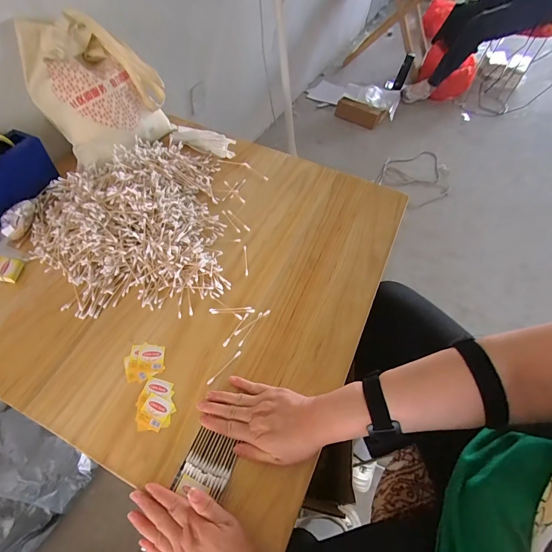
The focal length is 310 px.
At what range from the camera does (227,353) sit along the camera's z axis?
482 millimetres

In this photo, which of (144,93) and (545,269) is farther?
(545,269)

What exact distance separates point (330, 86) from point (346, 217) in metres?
1.801

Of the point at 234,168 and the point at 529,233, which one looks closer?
the point at 234,168

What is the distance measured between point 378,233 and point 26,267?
2.267ft

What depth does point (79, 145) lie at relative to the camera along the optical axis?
0.669 meters

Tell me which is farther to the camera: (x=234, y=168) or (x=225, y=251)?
(x=234, y=168)

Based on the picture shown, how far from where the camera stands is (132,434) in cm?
38.8

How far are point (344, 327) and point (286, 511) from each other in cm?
28.9

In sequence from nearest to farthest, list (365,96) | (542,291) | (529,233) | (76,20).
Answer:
1. (76,20)
2. (542,291)
3. (529,233)
4. (365,96)

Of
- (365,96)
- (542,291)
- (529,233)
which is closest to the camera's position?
(542,291)

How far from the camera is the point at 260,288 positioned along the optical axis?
56.9cm

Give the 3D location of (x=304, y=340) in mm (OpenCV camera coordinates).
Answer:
(45, 112, 520)

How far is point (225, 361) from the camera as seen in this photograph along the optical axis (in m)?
0.473

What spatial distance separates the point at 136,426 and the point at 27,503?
497mm

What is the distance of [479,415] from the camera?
1.100 ft

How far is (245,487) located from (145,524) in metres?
0.126

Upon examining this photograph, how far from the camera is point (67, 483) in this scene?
0.664 metres

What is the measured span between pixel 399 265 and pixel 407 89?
1399mm

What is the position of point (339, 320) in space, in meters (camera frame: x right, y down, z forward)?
(0.106, 0.083, 0.549)

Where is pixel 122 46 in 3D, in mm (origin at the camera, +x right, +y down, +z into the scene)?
(-309, -448, 646)

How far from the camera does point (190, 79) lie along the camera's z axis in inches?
59.83

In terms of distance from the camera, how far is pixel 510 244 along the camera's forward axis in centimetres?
157.1
